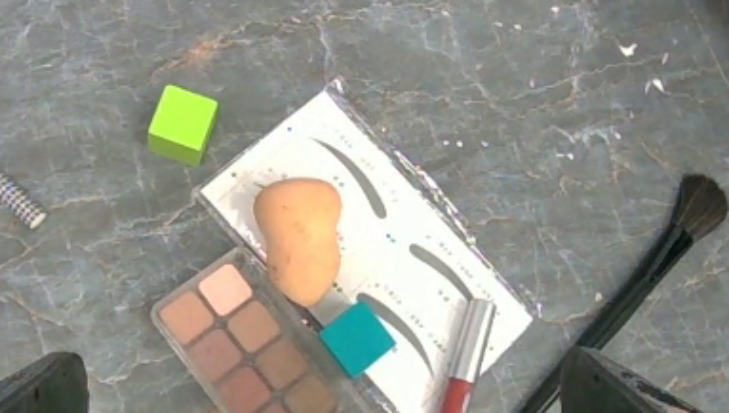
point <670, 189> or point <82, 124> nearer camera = point <82, 124>
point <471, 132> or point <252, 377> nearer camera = point <252, 377>
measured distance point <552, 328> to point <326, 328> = 12.0 cm
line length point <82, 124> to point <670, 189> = 30.1 cm
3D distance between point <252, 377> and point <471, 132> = 16.6 cm
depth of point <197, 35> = 40.1 cm
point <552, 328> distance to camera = 40.4 cm
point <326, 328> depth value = 35.3 cm
